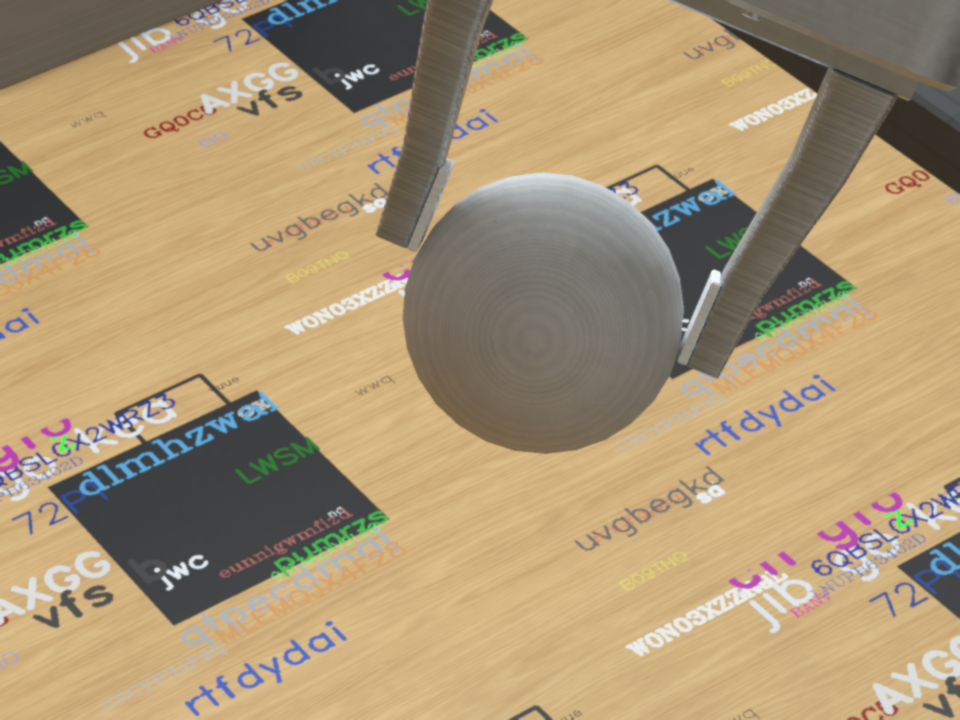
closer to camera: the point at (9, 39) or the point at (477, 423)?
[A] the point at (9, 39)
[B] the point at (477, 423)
B

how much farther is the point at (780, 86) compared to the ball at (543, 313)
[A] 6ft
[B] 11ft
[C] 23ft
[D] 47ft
A

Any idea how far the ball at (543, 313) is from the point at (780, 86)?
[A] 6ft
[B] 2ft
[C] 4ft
A

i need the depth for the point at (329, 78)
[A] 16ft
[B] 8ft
B

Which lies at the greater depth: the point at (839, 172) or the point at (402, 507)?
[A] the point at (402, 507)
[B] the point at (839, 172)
A

